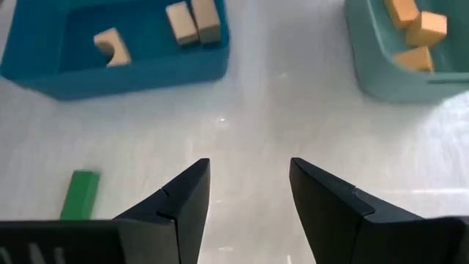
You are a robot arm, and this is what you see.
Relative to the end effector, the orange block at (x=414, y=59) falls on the right.
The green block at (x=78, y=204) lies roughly twenty-four centimetres from the fingertips.
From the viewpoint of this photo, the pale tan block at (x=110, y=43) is thirty centimetres away.
